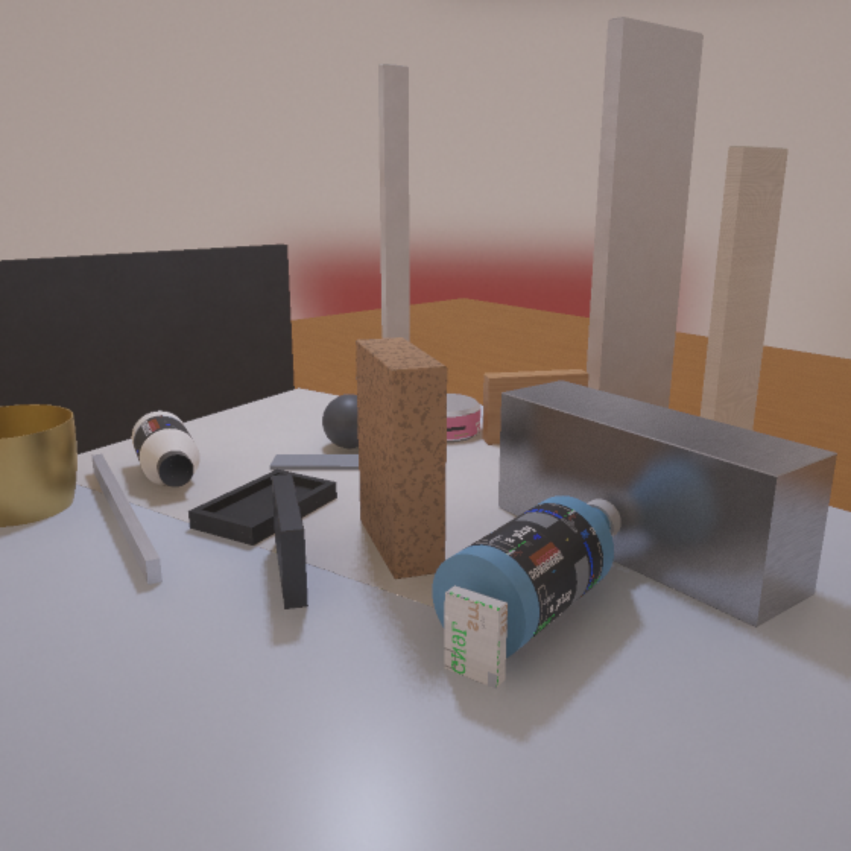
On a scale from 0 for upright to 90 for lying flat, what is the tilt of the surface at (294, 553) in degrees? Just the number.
0
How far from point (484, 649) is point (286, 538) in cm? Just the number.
14.9
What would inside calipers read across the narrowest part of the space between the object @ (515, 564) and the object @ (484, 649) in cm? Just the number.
0.9
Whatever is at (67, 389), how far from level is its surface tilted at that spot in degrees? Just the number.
90
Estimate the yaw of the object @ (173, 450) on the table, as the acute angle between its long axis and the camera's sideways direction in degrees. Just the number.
65
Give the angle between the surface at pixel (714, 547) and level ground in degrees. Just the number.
90
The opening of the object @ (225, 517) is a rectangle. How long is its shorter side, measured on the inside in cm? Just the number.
5.3
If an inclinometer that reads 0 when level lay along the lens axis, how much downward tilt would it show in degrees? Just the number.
17
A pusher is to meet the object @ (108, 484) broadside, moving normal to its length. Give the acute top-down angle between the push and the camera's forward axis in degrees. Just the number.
61
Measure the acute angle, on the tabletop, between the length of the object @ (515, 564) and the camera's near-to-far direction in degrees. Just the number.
38
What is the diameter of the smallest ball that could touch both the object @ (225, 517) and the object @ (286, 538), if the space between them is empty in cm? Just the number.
1.2
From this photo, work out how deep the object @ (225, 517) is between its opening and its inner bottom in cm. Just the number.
0.8
